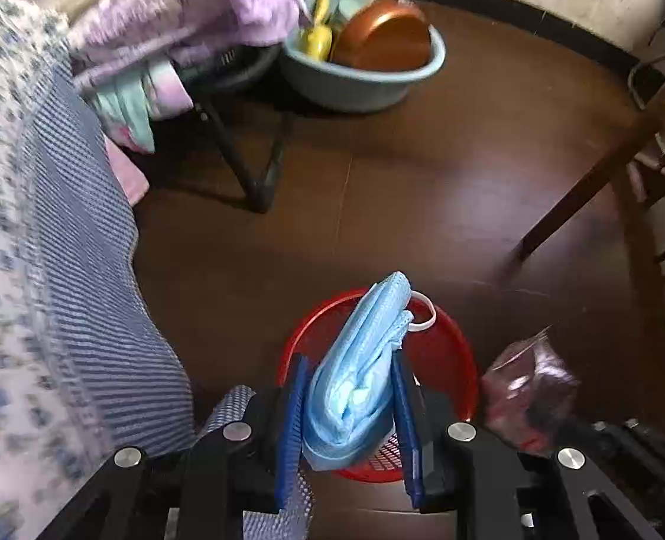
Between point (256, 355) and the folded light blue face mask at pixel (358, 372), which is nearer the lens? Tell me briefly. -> The folded light blue face mask at pixel (358, 372) is nearer.
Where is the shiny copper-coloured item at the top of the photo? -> In the pale blue basin
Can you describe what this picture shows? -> A gripper holds a folded blue face mask above a red basket on a dark wood floor, with a fabric-draped bed on the left and a basin of items at the top.
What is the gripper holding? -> The gripper is holding a folded light blue face mask.
